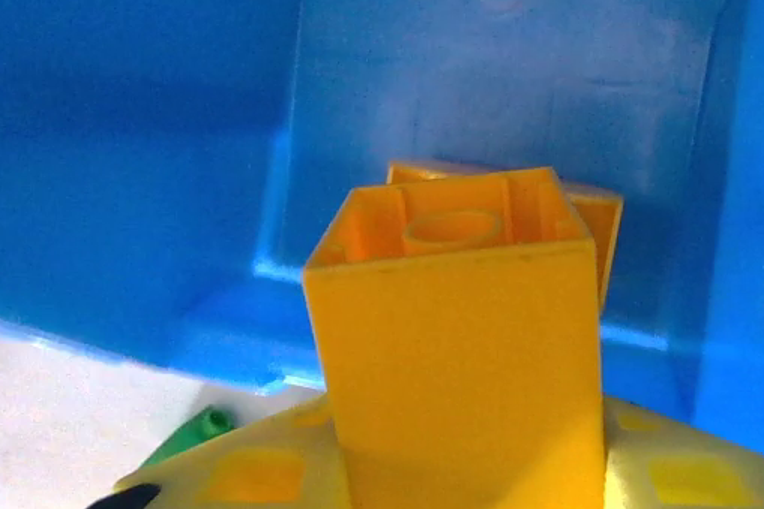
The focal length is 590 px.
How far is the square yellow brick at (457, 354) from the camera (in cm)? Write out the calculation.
True span ~ 3.1 cm
Opposite edges: (325, 369), (598, 339)
Span in the image = sqrt((598 - 325)**2 + (369 - 339)**2) = 275 px
Distance from the camera = focal length * true span / span in the image = 590 * 3.1 / 275 = 6.7 cm
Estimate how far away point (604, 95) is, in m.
0.171
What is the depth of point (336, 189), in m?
0.190
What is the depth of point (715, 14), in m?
0.162
